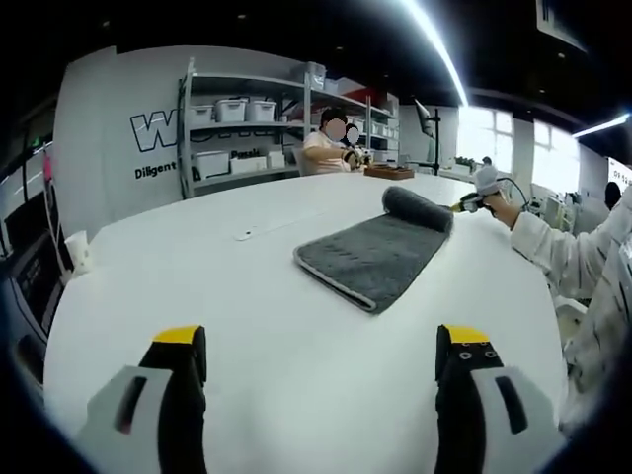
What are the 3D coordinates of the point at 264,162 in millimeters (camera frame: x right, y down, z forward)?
(-707, -932, 2441)

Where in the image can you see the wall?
(109,128)

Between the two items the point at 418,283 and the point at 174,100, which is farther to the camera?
the point at 174,100

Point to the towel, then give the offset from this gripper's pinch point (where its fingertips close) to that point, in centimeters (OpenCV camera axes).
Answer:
(380,252), offset (10.2, -2.5, 20.8)

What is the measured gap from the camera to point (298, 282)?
274 mm

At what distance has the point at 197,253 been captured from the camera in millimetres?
345

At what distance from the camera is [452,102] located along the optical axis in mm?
4151

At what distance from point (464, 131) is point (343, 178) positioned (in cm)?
578.7

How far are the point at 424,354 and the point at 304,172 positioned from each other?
5.305ft

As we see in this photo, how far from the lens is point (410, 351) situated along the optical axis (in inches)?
6.45

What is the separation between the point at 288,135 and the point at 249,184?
39.37 inches

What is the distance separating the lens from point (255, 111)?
6.206ft

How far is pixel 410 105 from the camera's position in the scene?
4.958 meters

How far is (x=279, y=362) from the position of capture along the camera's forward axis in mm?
159

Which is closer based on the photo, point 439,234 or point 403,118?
point 439,234

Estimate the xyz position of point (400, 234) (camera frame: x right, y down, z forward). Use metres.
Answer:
(0.162, -0.004, 0.401)

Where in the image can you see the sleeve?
(563,247)

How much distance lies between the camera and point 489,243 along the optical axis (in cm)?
37.4

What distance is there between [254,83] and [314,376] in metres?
2.730

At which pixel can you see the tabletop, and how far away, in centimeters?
(247,296), 24.4 centimeters

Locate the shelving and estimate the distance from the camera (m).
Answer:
[247,123], 1.847 m

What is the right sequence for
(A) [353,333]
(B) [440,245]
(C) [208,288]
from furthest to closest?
(B) [440,245] > (C) [208,288] > (A) [353,333]
